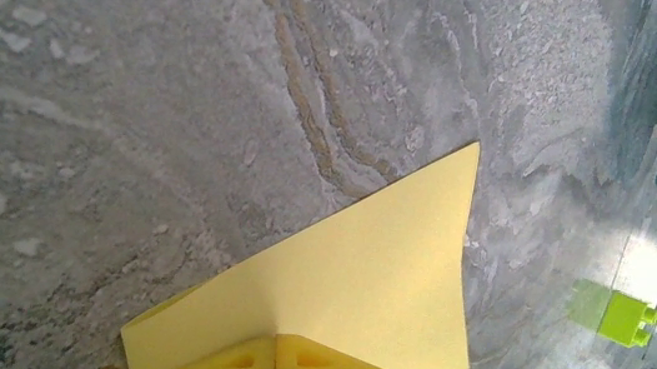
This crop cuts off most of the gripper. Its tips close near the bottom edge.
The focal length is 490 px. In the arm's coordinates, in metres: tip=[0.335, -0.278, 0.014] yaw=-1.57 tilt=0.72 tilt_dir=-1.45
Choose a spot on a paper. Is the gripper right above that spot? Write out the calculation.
Paper: at (366, 284)
Spot straight below the gripper: (268, 361)
Error right in the image ≈ 0.029 m
Error up in the image ≈ 0.005 m
Image right, in the arm's axes = (cos(yaw), sin(yaw)) = (cos(-1.57), sin(-1.57)) = (0.001, -1.000)
Image up, in the arm's axes = (-sin(yaw), cos(yaw)) = (1.000, 0.001)
Move = error right × image right + error up × image up = 0.029 × (0.001, -1.000) + 0.005 × (1.000, 0.001) = (0.005, -0.029) m
New position = tip + move = (0.335, -0.278) + (0.005, -0.029) = (0.340, -0.307) m
Length of the move = √(0.005² + (-0.029)²) = 0.029 m
Lined up (within 0.02 m)? 0.029 ≥ 0.02, so no
